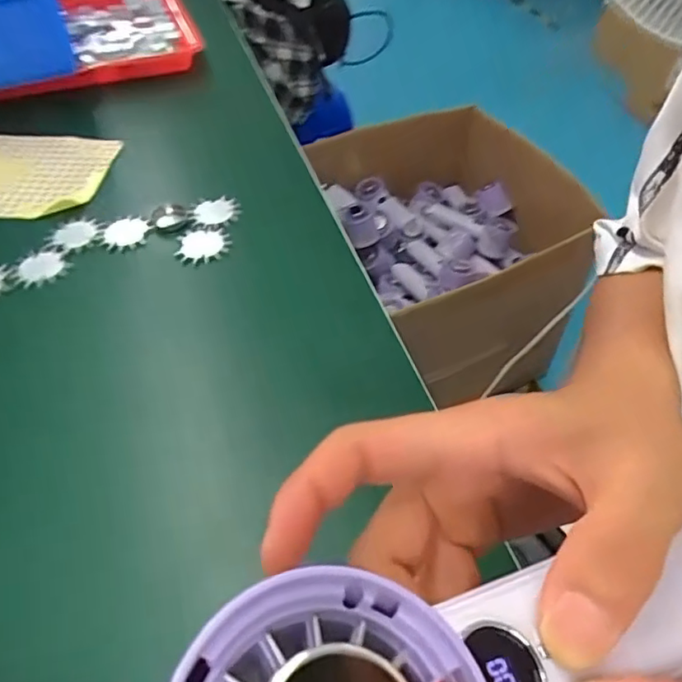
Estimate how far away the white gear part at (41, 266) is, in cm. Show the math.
Endpoints: (14, 276), (65, 260)
Physical size ~ 4.2 cm
Apparent size = sqrt((65 - 14)**2 + (276 - 260)**2) = 53 px
Focal length ~ 560 px
Distance = focal length * physical size / apparent size = 560 * 4.2 / 53 = 44.4 cm
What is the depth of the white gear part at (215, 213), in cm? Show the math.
Endpoints: (190, 217), (239, 207)
Physical size ~ 4.3 cm
Apparent size = sqrt((239 - 190)**2 + (217 - 207)**2) = 50 px
Distance = focal length * physical size / apparent size = 560 * 4.3 / 50 = 48.2 cm
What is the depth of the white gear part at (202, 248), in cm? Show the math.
Endpoints: (176, 250), (229, 244)
Physical size ~ 4.4 cm
Apparent size = sqrt((229 - 176)**2 + (250 - 244)**2) = 53 px
Distance = focal length * physical size / apparent size = 560 * 4.4 / 53 = 46.5 cm
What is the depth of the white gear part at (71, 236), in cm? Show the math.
Endpoints: (48, 244), (100, 224)
Physical size ~ 4.6 cm
Apparent size = sqrt((100 - 48)**2 + (244 - 224)**2) = 56 px
Distance = focal length * physical size / apparent size = 560 * 4.6 / 56 = 46.0 cm
